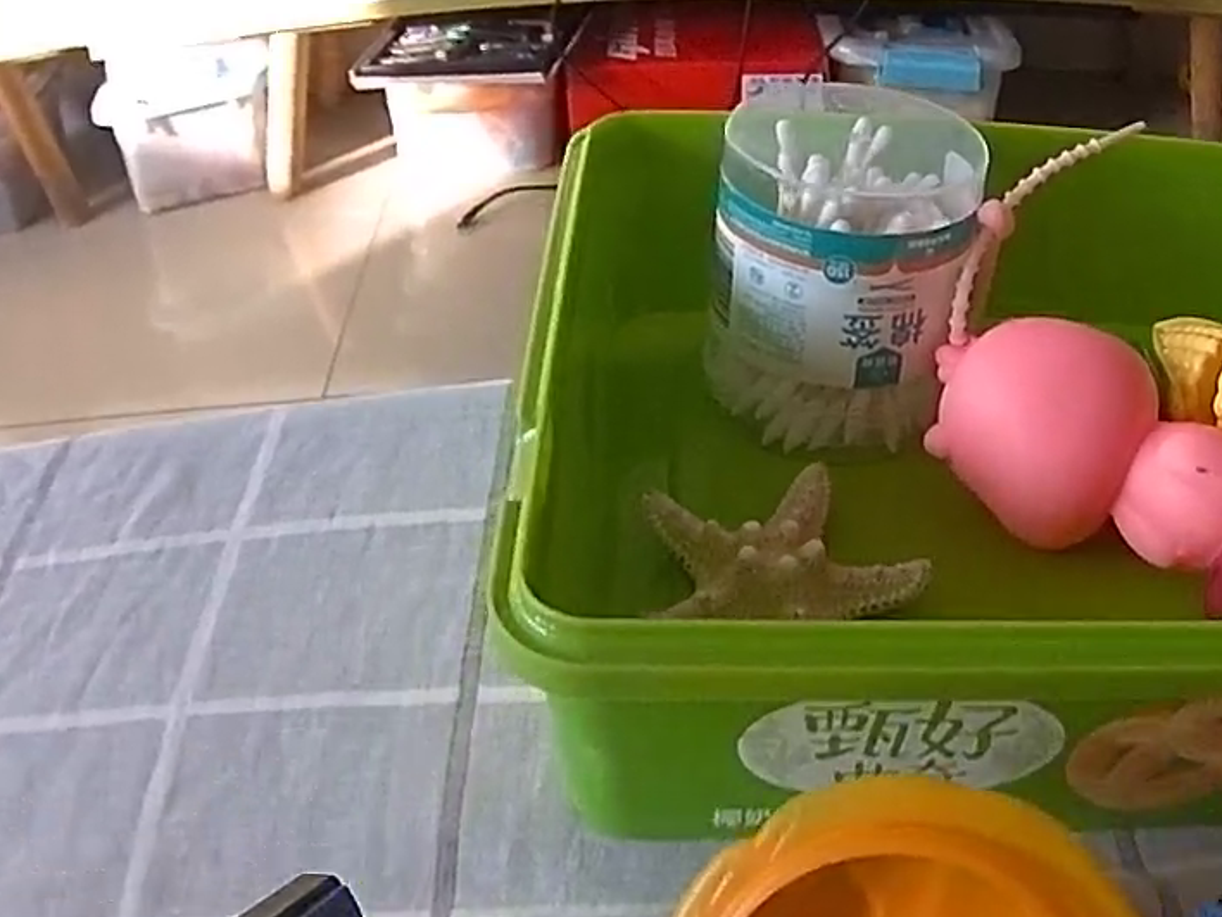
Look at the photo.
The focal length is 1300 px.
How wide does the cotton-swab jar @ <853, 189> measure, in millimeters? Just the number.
60

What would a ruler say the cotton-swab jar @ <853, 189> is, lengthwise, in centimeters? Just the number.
9.7

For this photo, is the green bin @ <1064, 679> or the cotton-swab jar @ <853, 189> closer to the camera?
green bin

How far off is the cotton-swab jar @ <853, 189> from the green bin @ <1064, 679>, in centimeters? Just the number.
13.6

